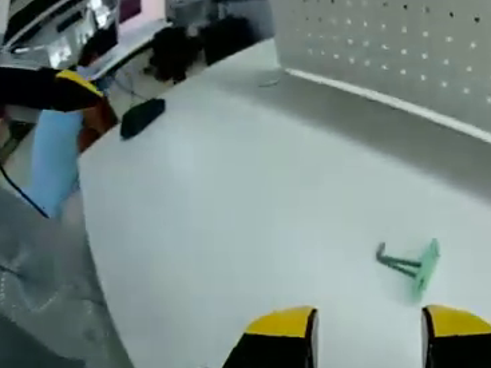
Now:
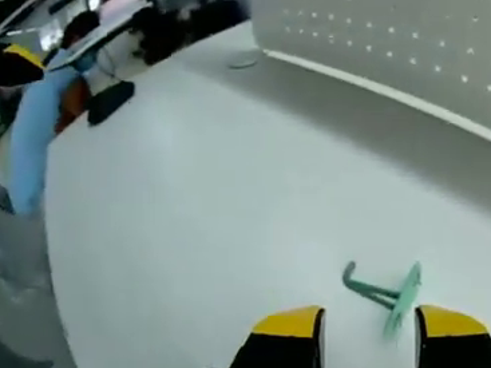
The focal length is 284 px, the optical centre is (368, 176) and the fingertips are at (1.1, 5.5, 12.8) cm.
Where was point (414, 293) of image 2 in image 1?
[433, 264]
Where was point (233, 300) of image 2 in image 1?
[268, 288]
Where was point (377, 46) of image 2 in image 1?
[392, 65]
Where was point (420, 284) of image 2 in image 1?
[439, 256]
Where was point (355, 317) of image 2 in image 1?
[385, 285]
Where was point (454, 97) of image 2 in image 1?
[461, 108]
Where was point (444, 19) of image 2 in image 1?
[449, 41]
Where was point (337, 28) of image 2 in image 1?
[355, 50]
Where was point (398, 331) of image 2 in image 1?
[421, 293]
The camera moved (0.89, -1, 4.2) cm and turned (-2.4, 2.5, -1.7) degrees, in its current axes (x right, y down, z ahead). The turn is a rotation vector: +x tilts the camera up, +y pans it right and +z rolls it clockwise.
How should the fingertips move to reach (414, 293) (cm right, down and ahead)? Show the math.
Same point in image 1: (433, 264)
Lens distortion: small
With the camera's turn undone = (433, 264) rotated by (2.4, -2.5, 1.7) degrees = (417, 252)
Shift in y = 252 − 293 = -41 px
Pixels from centre = 252 − 176 = 76 px
Depth = (focal length × move down − pixels from centre × move ahead) / shift = (284 × (-1) − 76 × 4.2) / (-41) = (-284 − 319.2) / (-41) = -603.2 / (-41) = 14.7 cm
Right of the camera ≈ 2.5 cm
Down from the camera ≈ 6.5 cm
Offset = (right, down, depth) − fingertips = (2.5, 6.5, 14.7) − (1.1, 5.5, 12.8) = (1.4, 1.0, 1.9) cm
Between the fingers? no
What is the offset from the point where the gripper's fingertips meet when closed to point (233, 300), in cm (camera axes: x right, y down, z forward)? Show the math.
Same point in image 1: (268, 288)
Lens distortion: too large to triangulate
Estimated depth ≈ 14.3 cm
Right of the camera ≈ -8.0 cm
Down from the camera ≈ 7.4 cm
Offset = (right, down, depth) − fingertips = (-8.0, 7.4, 14.3) − (1.1, 5.5, 12.8) = (-9.1, 1.9, 1.5) cm
Between the fingers? no
